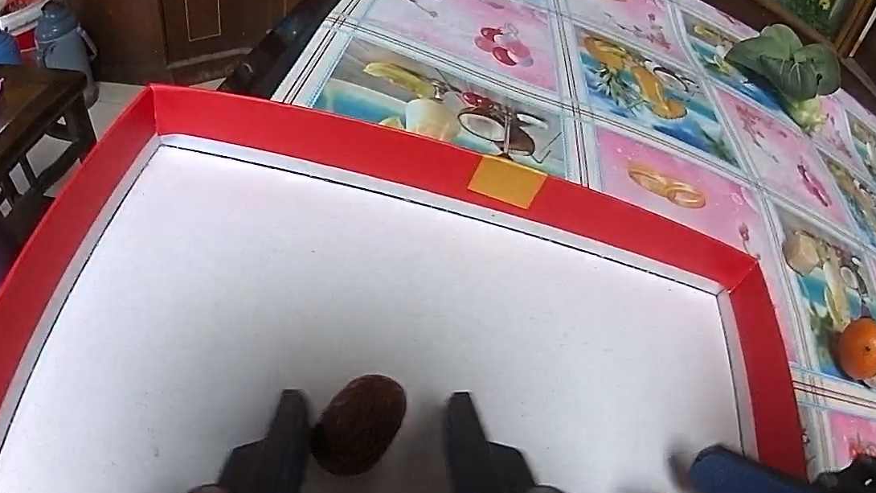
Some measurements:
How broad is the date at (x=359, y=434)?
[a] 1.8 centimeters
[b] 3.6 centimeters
[a] 1.8 centimeters
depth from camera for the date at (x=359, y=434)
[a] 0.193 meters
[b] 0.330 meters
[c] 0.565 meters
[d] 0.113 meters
[d] 0.113 meters
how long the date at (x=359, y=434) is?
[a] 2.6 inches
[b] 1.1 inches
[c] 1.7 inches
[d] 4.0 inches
[b] 1.1 inches
